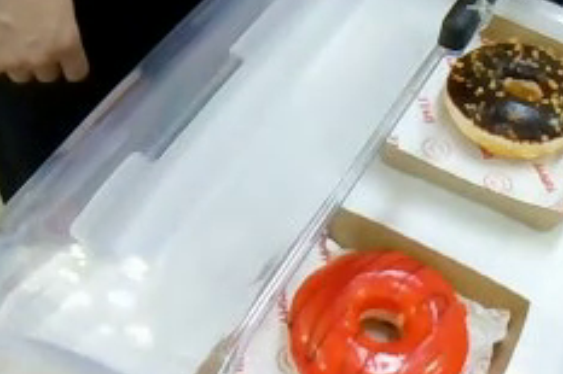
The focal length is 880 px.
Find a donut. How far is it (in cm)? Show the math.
Position in the image: (380, 324)
Endpoints: (291, 335), (467, 335)
Apparent span = 467 − 291 = 176 px
Real span ≈ 8.8 cm
Distance from the camera = focal length × real span ÷ apparent span = 880 × 8.8 ÷ 176 = 44.0 cm
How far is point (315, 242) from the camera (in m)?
0.486
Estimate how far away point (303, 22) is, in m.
0.595
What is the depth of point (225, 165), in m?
0.522
